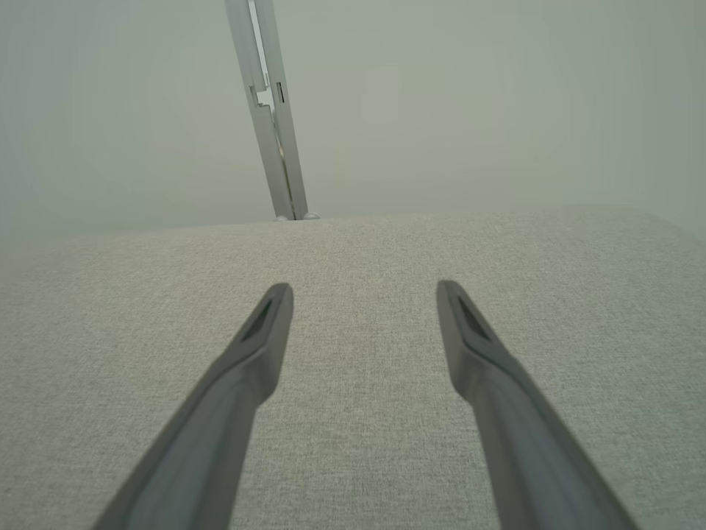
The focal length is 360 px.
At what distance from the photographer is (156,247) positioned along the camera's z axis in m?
0.43

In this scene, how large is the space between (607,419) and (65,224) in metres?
1.04

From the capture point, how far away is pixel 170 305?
1.055 ft

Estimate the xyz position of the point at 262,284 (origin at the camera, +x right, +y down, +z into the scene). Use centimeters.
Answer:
(-8.2, 1.8, 33.3)

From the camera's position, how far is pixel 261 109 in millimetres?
676

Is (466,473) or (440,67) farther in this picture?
(440,67)

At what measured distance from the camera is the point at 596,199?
2.388 feet

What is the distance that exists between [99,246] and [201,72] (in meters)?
0.38

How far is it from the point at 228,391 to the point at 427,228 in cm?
37.1

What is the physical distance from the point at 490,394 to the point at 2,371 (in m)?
0.37

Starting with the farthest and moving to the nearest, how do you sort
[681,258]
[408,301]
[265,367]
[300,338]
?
[681,258] → [408,301] → [300,338] → [265,367]

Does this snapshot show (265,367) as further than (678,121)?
No

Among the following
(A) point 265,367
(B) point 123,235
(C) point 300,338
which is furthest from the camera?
(B) point 123,235

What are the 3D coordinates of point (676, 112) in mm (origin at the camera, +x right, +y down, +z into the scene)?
(584, -276, 634)

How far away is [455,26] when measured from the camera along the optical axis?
590mm

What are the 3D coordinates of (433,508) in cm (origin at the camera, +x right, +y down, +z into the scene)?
(3.9, 11.9, 17.5)

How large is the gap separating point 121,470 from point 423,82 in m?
0.67

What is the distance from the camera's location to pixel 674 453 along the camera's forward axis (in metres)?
0.18

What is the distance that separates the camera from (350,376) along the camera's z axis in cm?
24.0

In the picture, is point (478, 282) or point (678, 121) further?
point (678, 121)

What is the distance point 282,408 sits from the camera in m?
0.23

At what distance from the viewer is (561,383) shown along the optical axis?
0.22 meters

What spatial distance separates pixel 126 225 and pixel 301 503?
0.83 metres
